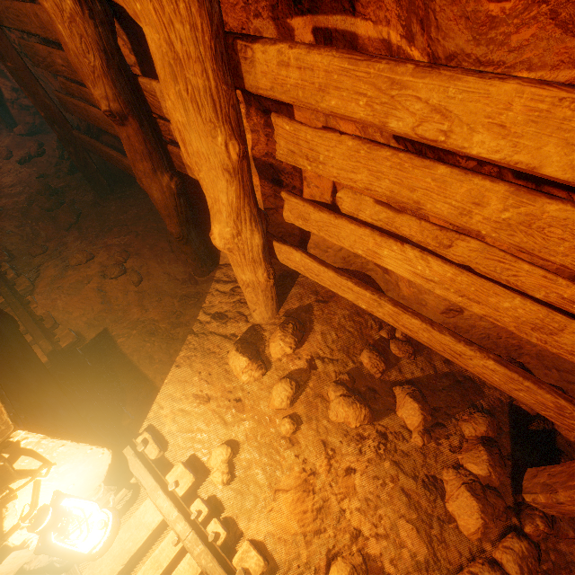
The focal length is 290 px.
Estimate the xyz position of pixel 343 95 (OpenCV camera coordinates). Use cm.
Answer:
(23, -80, 120)

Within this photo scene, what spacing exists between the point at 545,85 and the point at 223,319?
304cm

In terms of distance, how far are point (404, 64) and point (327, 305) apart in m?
2.29

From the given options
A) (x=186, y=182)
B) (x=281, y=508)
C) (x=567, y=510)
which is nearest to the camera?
(x=567, y=510)

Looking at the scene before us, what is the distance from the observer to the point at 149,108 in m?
2.25

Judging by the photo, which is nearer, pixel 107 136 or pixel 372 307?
pixel 372 307

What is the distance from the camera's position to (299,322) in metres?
2.92

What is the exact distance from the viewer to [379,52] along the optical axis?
56.8 inches

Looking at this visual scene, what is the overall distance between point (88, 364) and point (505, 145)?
11.8 feet

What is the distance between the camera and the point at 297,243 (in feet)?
10.5

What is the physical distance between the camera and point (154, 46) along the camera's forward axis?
1.25 m

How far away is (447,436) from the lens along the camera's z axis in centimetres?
240

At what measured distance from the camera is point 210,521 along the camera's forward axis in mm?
2270

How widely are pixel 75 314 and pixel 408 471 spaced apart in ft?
12.5

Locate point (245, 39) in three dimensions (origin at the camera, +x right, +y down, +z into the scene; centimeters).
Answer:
(-19, -116, 134)

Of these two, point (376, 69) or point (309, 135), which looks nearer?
point (376, 69)

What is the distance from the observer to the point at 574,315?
2002mm

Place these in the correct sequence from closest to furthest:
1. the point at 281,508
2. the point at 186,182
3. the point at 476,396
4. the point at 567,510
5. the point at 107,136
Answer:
the point at 567,510 < the point at 281,508 < the point at 476,396 < the point at 186,182 < the point at 107,136

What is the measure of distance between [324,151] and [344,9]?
68 centimetres

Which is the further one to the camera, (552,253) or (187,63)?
(187,63)

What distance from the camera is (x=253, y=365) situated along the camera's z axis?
2797mm

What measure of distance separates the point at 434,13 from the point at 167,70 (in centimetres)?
111

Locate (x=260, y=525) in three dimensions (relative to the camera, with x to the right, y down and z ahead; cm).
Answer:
(-20, 181, 219)
